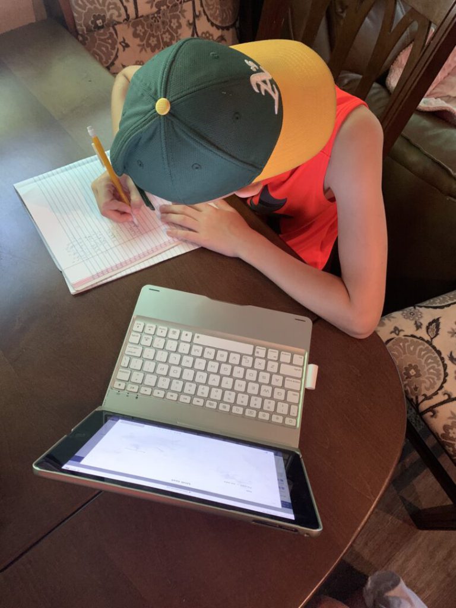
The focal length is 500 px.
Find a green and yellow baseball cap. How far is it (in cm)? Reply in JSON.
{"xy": [222, 117], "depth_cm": 52.0}
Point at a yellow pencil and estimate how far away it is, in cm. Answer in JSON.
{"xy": [108, 168], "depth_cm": 67.0}
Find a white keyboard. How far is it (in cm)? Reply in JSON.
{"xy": [211, 371], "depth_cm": 61.0}
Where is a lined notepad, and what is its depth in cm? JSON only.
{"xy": [90, 230], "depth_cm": 69.3}
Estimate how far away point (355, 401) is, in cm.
60.4
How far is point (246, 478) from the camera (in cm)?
51.0
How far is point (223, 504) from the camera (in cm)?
49.1
